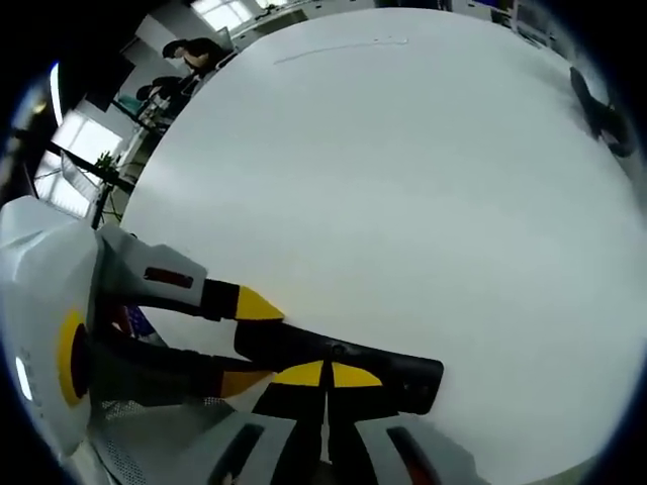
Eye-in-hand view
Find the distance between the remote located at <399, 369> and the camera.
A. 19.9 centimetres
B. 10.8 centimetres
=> B
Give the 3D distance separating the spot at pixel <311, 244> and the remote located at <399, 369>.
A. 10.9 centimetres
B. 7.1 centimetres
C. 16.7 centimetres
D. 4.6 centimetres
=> A
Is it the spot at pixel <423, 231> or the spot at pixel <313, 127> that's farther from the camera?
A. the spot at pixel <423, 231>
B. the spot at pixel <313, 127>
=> B
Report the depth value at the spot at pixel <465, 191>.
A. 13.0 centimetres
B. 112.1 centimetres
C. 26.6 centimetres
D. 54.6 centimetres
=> A
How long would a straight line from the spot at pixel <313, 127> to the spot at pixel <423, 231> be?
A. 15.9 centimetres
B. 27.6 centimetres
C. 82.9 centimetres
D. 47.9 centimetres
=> A
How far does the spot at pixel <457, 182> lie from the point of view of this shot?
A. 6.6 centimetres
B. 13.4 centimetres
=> B
